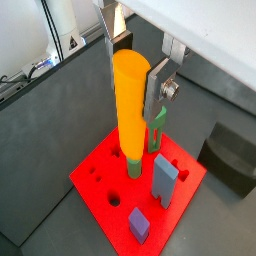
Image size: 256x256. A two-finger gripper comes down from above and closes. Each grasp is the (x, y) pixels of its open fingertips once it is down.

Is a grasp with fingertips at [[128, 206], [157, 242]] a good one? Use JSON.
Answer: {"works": true}

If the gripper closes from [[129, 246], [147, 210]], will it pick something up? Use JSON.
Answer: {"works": true}

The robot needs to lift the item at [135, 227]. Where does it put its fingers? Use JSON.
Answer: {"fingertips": [[130, 240], [146, 216]]}

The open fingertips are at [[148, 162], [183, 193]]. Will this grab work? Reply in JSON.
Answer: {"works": true}

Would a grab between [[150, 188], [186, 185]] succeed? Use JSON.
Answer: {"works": true}

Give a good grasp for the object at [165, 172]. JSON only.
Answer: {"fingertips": [[147, 158], [181, 201]]}

